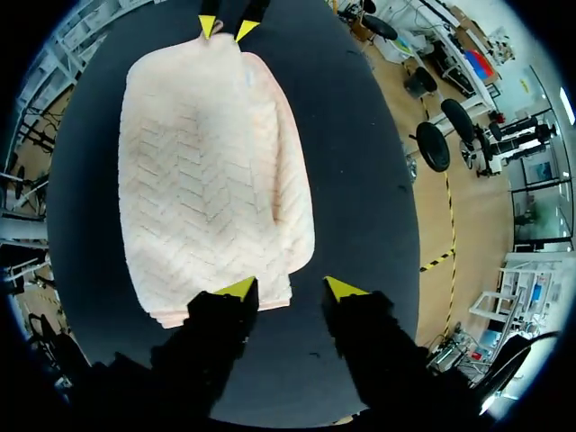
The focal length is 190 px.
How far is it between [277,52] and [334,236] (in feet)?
0.99

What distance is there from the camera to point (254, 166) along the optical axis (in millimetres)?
200

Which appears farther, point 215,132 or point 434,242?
point 434,242

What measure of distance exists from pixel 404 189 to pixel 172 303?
0.34 meters

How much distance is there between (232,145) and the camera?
0.636 feet

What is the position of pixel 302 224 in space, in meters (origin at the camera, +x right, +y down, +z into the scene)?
(0.011, 0.012, 0.207)

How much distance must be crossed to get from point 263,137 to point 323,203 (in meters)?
0.11

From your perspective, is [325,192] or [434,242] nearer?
[325,192]

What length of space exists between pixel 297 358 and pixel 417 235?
0.25 meters

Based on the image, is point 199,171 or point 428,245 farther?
point 428,245

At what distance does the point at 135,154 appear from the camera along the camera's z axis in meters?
0.16

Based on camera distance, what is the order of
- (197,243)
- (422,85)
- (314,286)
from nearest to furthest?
(197,243) → (314,286) → (422,85)

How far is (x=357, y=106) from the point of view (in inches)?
9.70

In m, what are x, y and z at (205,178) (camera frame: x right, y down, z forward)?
(-0.093, -0.038, 0.186)

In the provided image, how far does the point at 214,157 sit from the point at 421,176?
4.645ft

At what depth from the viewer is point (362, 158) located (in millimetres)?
239

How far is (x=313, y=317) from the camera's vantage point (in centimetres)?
21.0

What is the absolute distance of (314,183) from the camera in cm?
22.2

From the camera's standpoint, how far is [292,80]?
0.756ft

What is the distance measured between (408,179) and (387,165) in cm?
4.5

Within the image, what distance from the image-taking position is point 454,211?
121.0 centimetres

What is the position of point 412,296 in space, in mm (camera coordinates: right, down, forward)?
(196, 135, 243)

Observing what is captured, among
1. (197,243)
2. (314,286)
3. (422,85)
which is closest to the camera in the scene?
(197,243)
